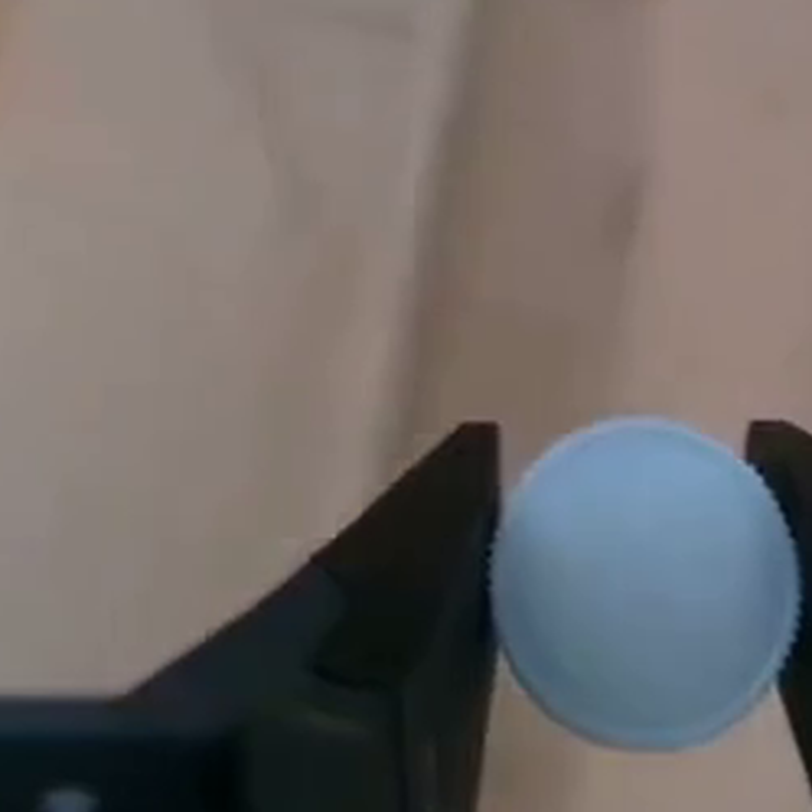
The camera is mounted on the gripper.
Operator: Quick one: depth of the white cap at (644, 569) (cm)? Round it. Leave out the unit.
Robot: 9
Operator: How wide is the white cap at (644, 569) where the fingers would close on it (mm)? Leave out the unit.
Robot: 26
